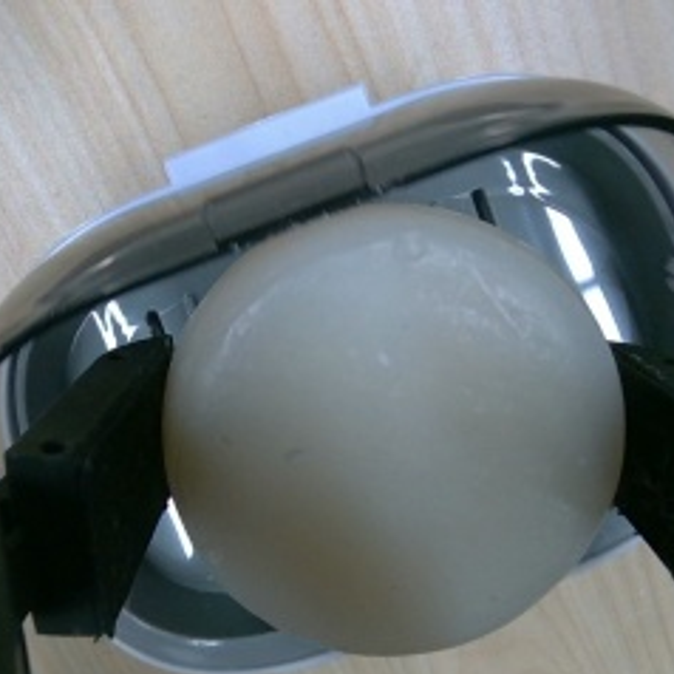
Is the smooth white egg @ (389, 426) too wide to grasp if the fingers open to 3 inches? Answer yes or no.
no
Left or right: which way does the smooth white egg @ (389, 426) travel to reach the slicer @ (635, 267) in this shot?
right
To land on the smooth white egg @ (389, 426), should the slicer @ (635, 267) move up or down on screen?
down
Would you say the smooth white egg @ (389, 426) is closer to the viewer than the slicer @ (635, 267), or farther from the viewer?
closer
